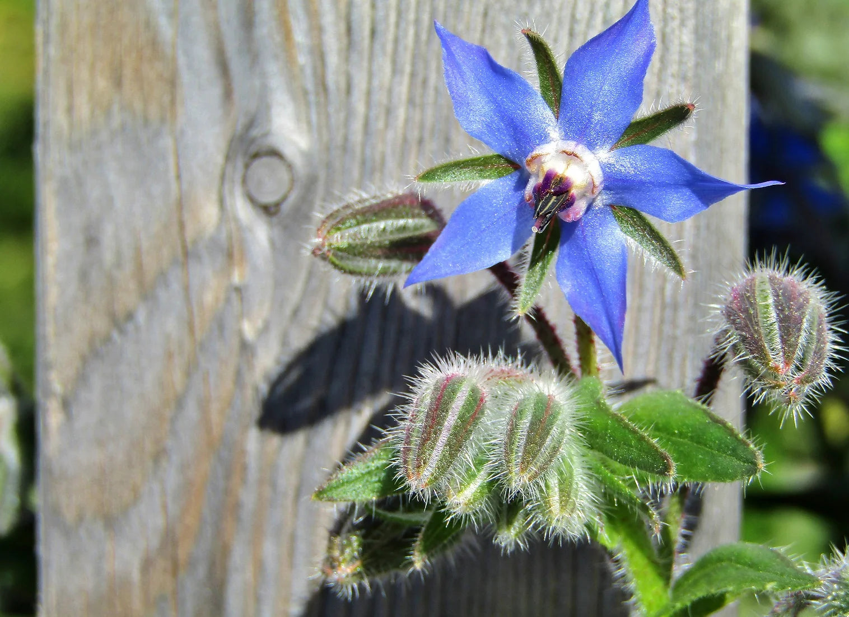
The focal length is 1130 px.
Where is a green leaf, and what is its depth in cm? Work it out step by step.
Location: (740, 574)
Edge pixels: (675, 582), (812, 574)
Apparent size = √((812 − 675)² + (582 − 574)²) = 137 px
Physical size ≈ 1.2 cm
Distance = focal length × physical size / apparent size = 1130 × 1.2 / 137 = 9.9 cm
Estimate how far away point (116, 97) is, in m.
0.127
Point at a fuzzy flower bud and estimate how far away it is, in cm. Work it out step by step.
Location: (781, 334)
Edge pixels: (764, 265), (799, 414)
Apparent size = √((799 − 764)² + (414 − 265)²) = 153 px
Physical size ≈ 1.4 cm
Distance = focal length × physical size / apparent size = 1130 × 1.4 / 153 = 10.3 cm
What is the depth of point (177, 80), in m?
0.126
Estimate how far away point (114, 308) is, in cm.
12.8
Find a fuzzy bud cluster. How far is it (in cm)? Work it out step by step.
Location: (496, 447)
Edge pixels: (413, 386), (592, 517)
Apparent size = √((592 − 413)² + (517 − 386)²) = 222 px
Physical size ≈ 1.9 cm
Distance = focal length × physical size / apparent size = 1130 × 1.9 / 222 = 9.7 cm
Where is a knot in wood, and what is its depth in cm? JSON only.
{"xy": [267, 181], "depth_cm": 12.5}
